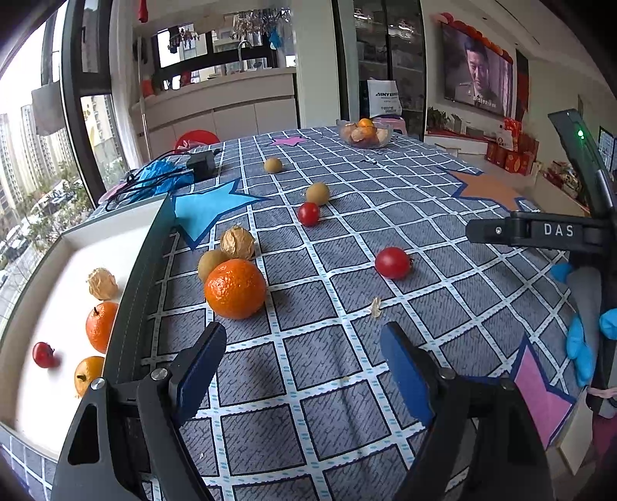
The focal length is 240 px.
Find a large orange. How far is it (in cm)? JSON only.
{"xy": [234, 288], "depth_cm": 13.0}
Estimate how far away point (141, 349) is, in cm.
12.8
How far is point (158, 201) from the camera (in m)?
0.247
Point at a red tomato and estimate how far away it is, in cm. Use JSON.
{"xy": [309, 211], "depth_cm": 21.5}
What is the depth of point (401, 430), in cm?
8.6
